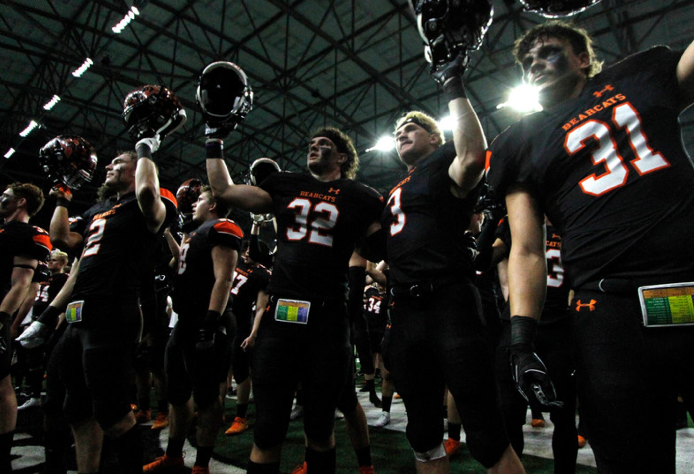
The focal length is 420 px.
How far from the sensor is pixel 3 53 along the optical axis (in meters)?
13.7

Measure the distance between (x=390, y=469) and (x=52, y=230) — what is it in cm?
374

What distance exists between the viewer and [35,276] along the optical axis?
14.4 feet

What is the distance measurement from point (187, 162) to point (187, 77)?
9.54 metres

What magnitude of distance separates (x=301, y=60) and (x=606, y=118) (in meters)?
11.8

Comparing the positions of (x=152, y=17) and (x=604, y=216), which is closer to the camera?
(x=604, y=216)

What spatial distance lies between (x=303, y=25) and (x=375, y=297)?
8262mm

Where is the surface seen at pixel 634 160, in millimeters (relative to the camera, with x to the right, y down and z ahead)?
(1001, -266, 1445)

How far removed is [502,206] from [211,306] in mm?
2310

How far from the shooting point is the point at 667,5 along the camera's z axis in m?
10.1

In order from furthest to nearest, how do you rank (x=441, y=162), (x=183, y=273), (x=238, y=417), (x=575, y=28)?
(x=238, y=417), (x=183, y=273), (x=441, y=162), (x=575, y=28)

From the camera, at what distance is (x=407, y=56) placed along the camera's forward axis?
1323cm

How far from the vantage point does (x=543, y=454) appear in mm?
3948

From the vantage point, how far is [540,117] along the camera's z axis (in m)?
1.74

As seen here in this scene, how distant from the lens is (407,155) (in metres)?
2.87

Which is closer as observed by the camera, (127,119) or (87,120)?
(127,119)

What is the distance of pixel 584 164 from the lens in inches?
60.8

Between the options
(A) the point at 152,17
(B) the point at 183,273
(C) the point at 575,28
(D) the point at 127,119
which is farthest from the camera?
(A) the point at 152,17

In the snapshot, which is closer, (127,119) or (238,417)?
(127,119)

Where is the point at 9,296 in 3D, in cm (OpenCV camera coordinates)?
(-297, 53, 364)

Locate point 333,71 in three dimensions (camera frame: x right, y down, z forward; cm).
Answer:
(-46, -569, 1434)

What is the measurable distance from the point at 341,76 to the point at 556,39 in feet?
44.3

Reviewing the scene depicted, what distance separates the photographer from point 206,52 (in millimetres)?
11945
